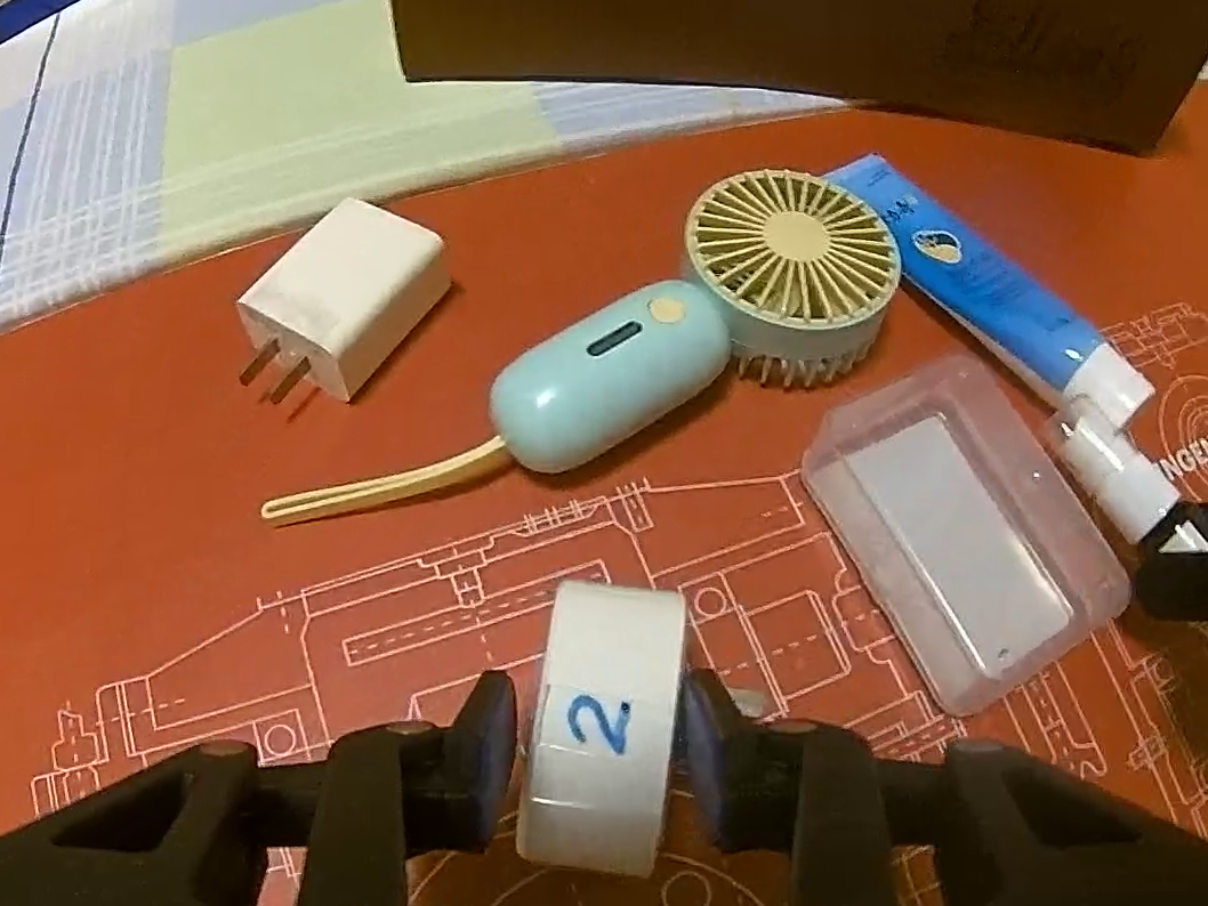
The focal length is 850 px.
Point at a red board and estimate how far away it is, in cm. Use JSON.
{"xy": [22, 580], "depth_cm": 20.6}
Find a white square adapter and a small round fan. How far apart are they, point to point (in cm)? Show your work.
White square adapter: pixel (364, 276), depth: about 23.0 cm
Small round fan: pixel (802, 266), depth: about 22.6 cm
Gap in the image plane: about 12.3 cm
Depth gap = 23.0 - 22.6 = 0.4 cm
Distance = sqrt(gap in the image plane^2 + depth gap^2) = sqrt(12.3^2 + 0.4^2) = 12.3 cm
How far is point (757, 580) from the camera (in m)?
0.219
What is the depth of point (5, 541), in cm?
21.1
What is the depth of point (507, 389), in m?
0.212
